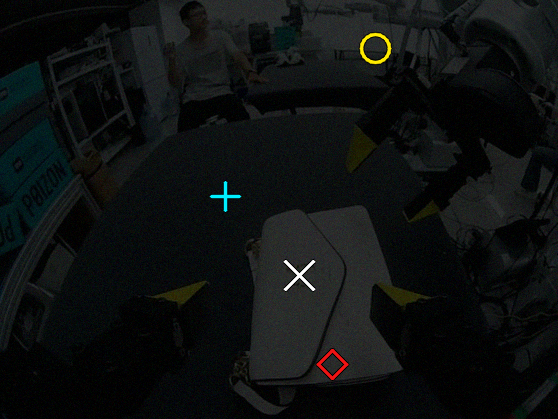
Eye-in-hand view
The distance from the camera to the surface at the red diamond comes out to 15.4 cm.
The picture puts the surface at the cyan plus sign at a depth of 43.0 cm.
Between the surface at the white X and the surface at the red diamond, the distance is 9.4 cm.
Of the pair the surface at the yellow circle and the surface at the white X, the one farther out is the surface at the yellow circle.
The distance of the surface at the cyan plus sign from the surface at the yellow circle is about 491.2 cm.
